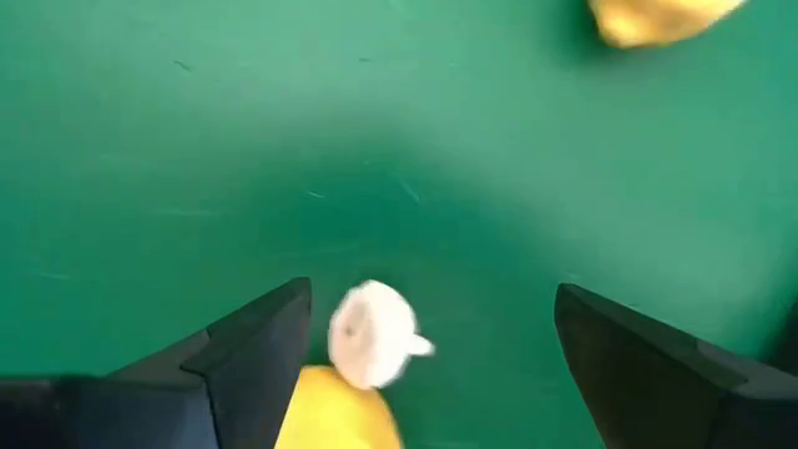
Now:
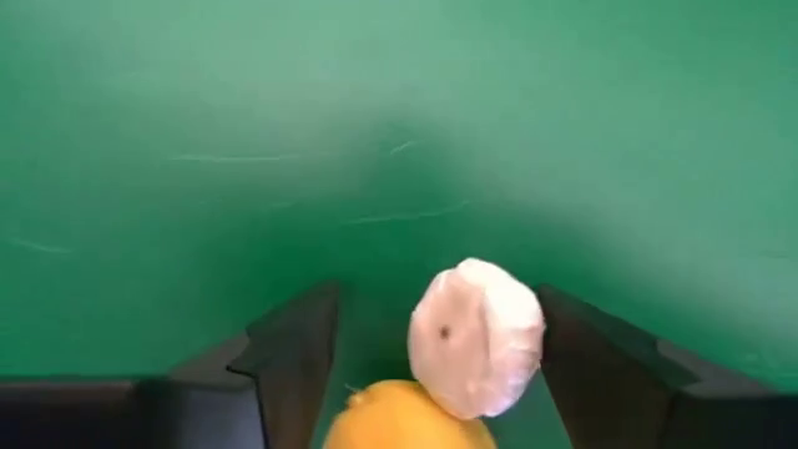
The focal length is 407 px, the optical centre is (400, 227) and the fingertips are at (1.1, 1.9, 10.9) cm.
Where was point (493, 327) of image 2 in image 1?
[375, 332]
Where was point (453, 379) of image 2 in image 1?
[353, 364]
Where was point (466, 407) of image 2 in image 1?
[362, 381]
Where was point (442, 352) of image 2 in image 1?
[346, 345]
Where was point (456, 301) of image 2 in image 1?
[356, 311]
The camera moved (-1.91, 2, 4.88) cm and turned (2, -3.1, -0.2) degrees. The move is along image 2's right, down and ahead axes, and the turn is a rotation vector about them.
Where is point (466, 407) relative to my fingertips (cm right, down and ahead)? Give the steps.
In image 1: (362, 381)
Lens distortion: small
Without the rotation = (362, 381) rotated by (-2, 3.1, 0.2) degrees = (383, 397)
Disparity in x = 383 - 466 = -83 px
Pixels from centre = 383 - 400 = -17 px
Depth = (focal length * move right - pixels from centre * move ahead) / disparity = (407 * (-1.91) - (-17) * 4.88) / (-83) = (-777.37 - (-82.96)) / (-83) = -694.41 / (-83) = 8.4 cm
Right of the camera = (x - centre x) * depth / focal length = (466 - 400) * 8.4 / 407 = 1.4 cm
Down from the camera = (y - centre y) * depth / focal length = (407 - 227) * 8.4 / 407 = 3.7 cm
Offset = (right, down, depth) - fingertips = (1.4, 3.7, 8.4) - (1.1, 1.9, 10.9) = (0.3, 1.8, -2.5) cm
Between the fingers? maybe
